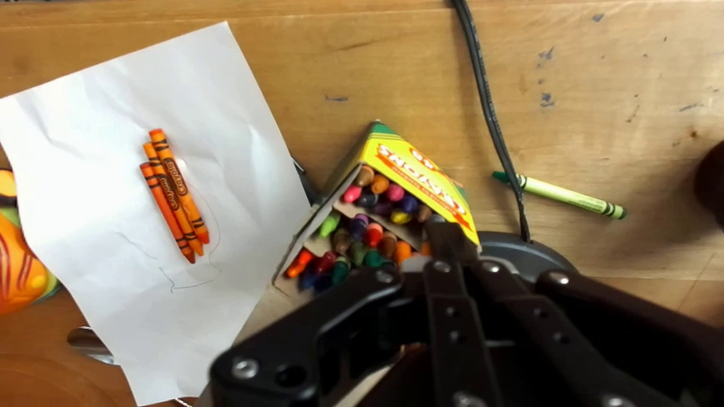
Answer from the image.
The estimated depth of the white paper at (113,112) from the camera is 28 centimeters.
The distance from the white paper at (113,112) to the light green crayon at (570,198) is 31 centimeters.
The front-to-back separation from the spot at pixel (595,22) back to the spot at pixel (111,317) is 11 centimeters.
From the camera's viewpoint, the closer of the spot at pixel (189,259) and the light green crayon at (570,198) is the light green crayon at (570,198).
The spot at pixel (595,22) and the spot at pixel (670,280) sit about 19 centimeters from each other.
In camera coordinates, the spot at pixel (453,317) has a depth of 9 centimeters.
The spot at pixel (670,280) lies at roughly 29 centimeters from the camera.
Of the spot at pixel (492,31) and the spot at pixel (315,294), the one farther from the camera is the spot at pixel (492,31).
